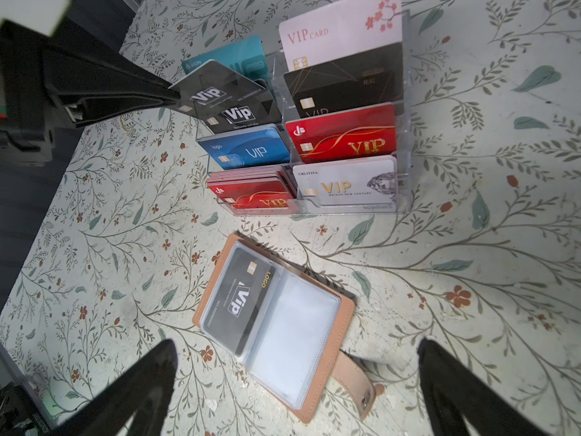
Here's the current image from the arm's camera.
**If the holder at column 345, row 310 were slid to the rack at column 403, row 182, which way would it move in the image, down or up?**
up

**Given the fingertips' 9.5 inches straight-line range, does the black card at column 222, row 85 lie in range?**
yep

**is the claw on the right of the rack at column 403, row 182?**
nope

